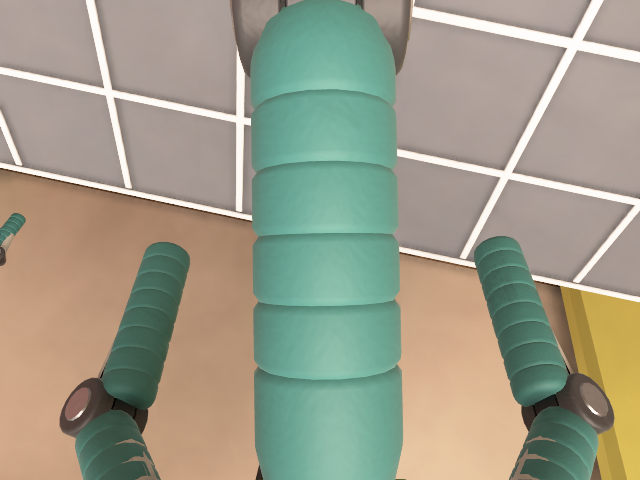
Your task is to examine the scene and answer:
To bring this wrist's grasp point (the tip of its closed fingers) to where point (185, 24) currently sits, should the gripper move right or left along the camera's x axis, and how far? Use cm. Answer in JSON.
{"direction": "left", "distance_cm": 9.0}

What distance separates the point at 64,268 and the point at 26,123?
1046mm

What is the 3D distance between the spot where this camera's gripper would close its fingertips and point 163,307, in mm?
57

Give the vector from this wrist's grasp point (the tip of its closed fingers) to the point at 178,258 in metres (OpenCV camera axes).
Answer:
(-0.044, 0.022, 0.015)

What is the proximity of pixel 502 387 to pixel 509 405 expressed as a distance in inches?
1.88

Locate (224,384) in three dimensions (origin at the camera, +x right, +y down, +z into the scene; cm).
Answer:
(-22.6, 34.2, 117.5)

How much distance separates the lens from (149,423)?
1092mm

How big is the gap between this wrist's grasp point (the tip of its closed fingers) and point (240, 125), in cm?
25.6

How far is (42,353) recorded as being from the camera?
116.9cm

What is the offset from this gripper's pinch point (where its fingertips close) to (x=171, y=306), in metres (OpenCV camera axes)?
(-0.044, 0.035, 0.006)

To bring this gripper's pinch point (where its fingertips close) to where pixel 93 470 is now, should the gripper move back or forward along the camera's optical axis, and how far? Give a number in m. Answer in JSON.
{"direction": "back", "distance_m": 0.029}

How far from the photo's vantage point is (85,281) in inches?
51.90

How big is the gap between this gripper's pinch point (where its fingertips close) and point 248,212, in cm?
31.5

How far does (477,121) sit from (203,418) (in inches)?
38.76

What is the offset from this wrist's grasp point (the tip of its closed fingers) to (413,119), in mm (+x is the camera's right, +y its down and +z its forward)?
(63, -67, 215)

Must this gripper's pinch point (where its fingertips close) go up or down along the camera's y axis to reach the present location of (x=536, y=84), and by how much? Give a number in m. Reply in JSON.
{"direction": "up", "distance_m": 0.082}

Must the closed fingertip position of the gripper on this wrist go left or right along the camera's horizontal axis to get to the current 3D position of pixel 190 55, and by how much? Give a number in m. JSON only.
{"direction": "left", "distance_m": 0.091}

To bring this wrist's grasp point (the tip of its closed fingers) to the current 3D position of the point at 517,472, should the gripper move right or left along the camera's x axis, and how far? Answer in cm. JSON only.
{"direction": "right", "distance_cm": 3.8}

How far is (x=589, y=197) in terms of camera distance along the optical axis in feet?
1.211

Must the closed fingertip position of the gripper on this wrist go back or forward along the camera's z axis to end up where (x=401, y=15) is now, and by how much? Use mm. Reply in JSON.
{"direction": "back", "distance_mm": 88}
